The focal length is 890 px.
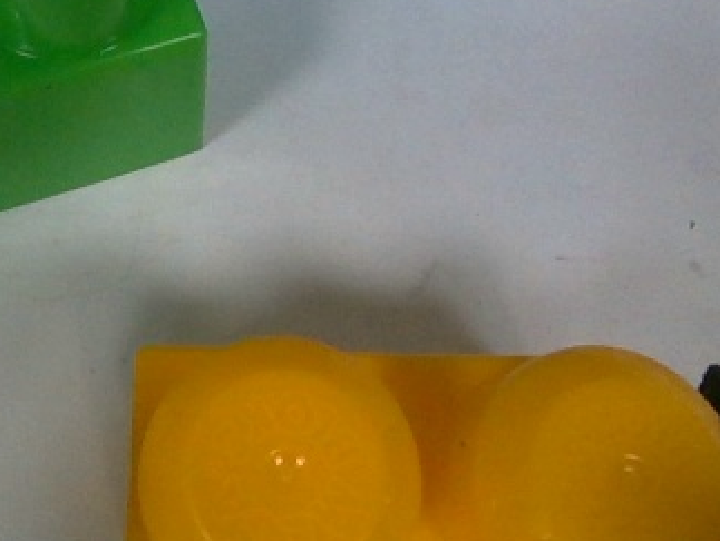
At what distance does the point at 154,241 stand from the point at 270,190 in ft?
0.070

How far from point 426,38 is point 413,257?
0.139 feet

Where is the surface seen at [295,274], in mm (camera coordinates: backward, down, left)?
(-145, 1, 11)

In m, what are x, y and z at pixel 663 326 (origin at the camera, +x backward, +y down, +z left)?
(-0.155, 0.009, -0.049)

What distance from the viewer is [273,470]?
80 millimetres

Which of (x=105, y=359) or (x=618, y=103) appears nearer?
(x=105, y=359)

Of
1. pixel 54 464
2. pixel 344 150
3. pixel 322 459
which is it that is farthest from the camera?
pixel 344 150

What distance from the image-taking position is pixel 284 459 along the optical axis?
0.263 feet

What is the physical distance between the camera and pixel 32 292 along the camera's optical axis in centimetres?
13.5

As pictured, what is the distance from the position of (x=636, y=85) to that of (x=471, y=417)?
98 mm

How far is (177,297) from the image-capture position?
0.140 metres

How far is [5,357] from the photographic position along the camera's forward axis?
0.132 m

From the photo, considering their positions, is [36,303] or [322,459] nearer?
[322,459]

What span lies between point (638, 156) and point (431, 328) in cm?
5.1

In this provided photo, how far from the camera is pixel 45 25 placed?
101mm

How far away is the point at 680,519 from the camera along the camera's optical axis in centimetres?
8.5

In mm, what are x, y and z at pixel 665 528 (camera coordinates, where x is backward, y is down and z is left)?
(-85, 23, -27)

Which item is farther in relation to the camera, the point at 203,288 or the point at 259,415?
the point at 203,288

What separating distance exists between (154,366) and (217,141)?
64 mm

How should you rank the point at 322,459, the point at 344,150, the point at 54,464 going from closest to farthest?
the point at 322,459
the point at 54,464
the point at 344,150

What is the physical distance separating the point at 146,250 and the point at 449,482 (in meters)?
0.068

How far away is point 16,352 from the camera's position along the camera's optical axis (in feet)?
0.434

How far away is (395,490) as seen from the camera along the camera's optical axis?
8.3 centimetres
